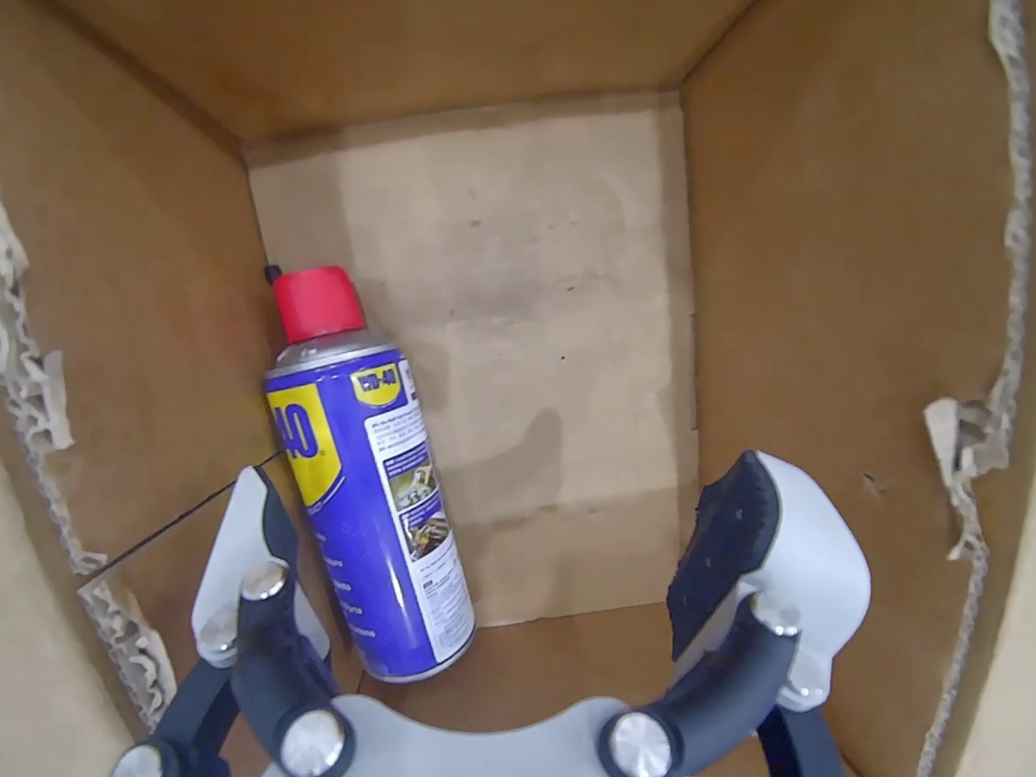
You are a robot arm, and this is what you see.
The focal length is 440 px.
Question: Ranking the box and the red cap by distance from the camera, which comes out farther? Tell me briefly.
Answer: The farther one is the box.

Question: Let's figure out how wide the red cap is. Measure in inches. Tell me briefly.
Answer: Best guess: 1.3 inches.

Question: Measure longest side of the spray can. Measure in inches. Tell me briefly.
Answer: 7.6 inches.

